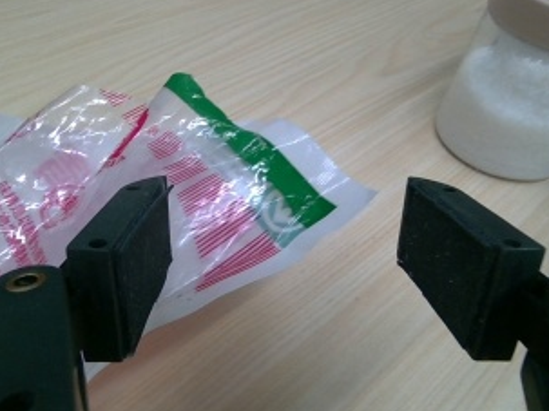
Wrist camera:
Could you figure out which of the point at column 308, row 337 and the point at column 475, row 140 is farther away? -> The point at column 475, row 140.
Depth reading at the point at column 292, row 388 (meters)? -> 0.150m.
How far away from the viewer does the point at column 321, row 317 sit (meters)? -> 0.169m.
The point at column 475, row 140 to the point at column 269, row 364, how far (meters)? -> 0.167m.
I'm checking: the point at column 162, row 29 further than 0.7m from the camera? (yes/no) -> No.
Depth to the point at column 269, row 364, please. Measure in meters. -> 0.155m.
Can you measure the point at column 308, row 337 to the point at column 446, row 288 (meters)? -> 0.089m.
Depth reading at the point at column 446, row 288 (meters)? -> 0.085m.
